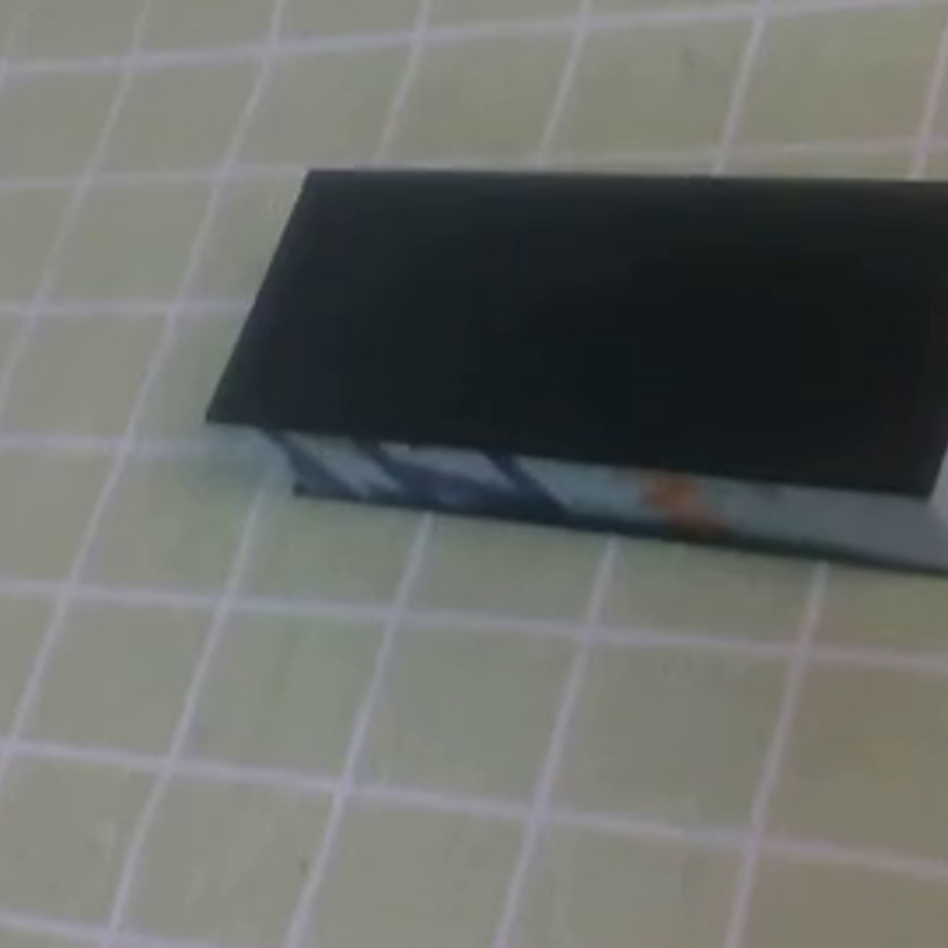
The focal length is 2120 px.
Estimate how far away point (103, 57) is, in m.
0.594
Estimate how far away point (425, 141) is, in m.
0.523
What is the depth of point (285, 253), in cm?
47.8
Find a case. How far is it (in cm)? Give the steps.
Pixel: (634, 323)
Endpoints: (617, 528), (661, 177)
Size in pixels = sqrt((661 - 617)^2 + (528 - 177)^2) = 354 px
Real size ≈ 7.3 cm
Distance = focal length * real size / size in pixels = 2120 * 7.3 / 354 = 43.7 cm
